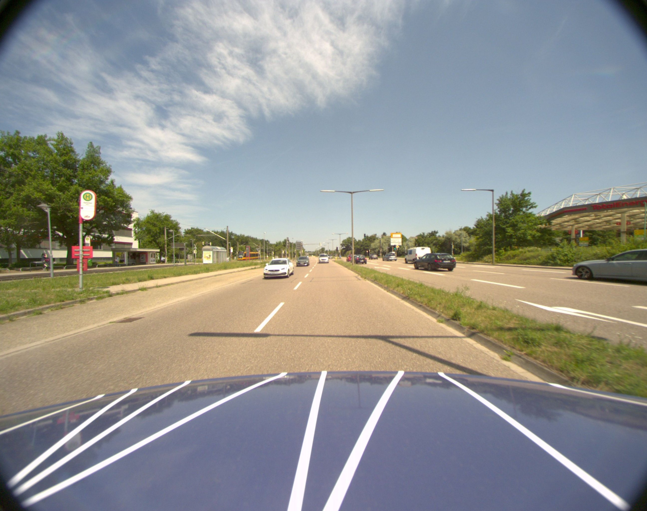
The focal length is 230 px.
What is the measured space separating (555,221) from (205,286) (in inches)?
1551

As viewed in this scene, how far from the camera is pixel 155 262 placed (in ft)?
132

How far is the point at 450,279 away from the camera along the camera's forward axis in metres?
13.3

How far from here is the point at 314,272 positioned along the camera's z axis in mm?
21763

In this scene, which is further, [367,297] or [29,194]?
[29,194]

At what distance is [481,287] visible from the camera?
1001cm

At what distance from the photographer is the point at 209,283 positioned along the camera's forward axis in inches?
572

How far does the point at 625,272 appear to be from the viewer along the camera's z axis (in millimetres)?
9388

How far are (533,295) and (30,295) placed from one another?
18.3m

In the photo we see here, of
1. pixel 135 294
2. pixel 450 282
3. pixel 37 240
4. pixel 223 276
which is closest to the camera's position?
pixel 135 294

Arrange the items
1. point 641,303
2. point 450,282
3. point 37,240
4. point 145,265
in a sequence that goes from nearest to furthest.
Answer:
point 641,303
point 450,282
point 37,240
point 145,265

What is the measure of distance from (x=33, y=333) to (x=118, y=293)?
16.7 feet

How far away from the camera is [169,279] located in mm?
15245

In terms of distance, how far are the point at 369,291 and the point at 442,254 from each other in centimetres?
7941

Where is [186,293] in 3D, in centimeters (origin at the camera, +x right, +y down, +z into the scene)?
(-659, 169, 1084)

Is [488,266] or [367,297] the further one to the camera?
[488,266]

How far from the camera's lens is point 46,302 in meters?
7.47

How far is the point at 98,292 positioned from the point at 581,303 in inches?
662

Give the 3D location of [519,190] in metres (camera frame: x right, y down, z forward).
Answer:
(26.11, -9.04, 30.51)

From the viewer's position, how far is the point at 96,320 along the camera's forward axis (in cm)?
642

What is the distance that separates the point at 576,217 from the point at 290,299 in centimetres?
3600

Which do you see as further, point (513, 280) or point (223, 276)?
point (223, 276)

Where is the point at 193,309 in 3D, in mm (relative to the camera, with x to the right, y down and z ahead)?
(-4479, 1754, 7731)
